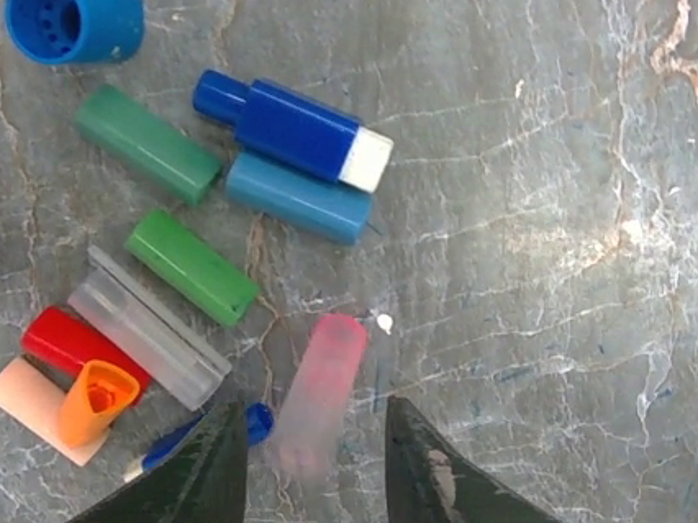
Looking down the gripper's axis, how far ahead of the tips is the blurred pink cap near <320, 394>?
about 1.7 centimetres
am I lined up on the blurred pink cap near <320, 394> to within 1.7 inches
yes
